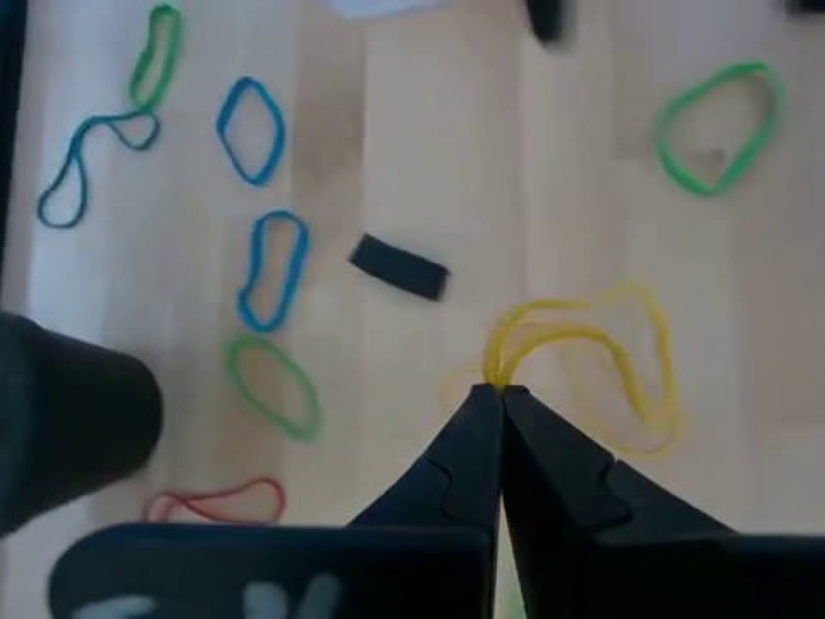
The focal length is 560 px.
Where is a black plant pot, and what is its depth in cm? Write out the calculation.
Position in the image: (24, 406)
Opposite edges: (18, 317), (18, 527)
Apparent size = 527 - 317 = 210 px
Real size ~ 9.9 cm
Distance from the camera = focal length * real size / apparent size = 560 * 9.9 / 210 = 26.4 cm
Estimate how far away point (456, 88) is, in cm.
31.0
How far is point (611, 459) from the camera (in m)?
0.074
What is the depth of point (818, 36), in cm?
25.7
